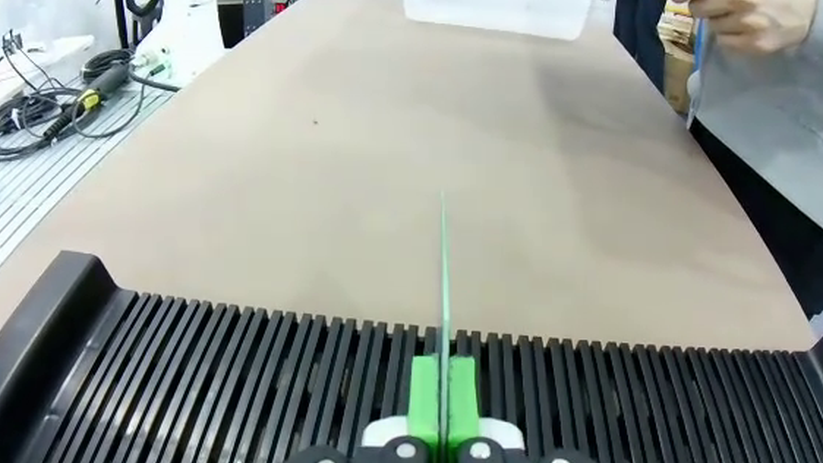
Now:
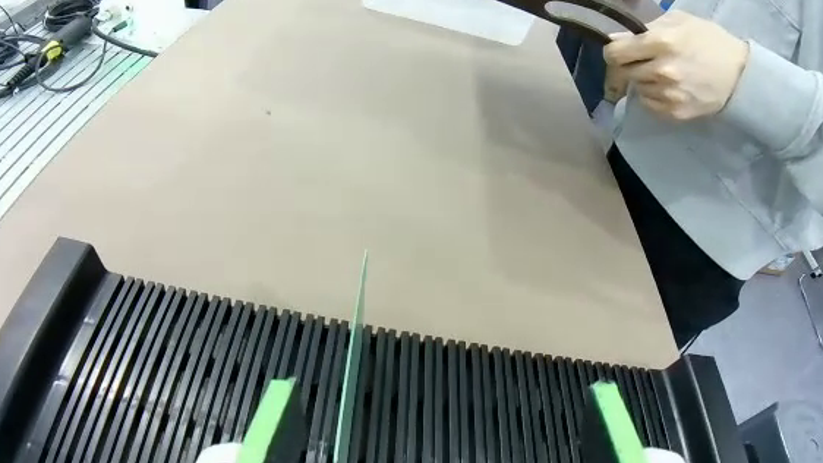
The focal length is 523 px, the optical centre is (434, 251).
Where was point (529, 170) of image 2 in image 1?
[611, 151]
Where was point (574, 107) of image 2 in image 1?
[645, 89]
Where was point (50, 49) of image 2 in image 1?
[86, 97]
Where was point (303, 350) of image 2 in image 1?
[361, 364]
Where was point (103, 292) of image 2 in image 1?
[111, 311]
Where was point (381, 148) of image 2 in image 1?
[442, 142]
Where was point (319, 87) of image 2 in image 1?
[368, 91]
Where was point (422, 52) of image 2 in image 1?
[475, 52]
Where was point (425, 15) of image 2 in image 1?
[473, 18]
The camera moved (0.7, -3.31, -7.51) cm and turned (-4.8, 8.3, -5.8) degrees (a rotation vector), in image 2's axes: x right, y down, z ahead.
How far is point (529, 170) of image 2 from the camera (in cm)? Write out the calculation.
In image 1: (611, 151)
Lens distortion: too large to triangulate
Depth ≈ 56.4 cm
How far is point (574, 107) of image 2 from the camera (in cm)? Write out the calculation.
In image 1: (645, 89)
Lens distortion: too large to triangulate
Depth ≈ 73.4 cm
